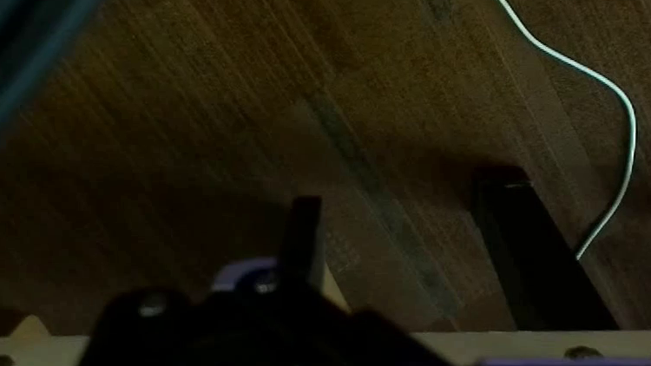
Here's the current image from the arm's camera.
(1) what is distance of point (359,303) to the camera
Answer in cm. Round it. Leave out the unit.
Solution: 146
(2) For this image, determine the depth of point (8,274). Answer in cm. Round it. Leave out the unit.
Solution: 145
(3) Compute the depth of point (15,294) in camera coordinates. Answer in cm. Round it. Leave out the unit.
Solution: 148
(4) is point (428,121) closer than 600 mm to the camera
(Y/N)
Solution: N
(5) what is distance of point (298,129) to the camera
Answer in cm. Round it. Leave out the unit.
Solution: 129
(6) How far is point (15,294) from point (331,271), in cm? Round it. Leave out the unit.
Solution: 70
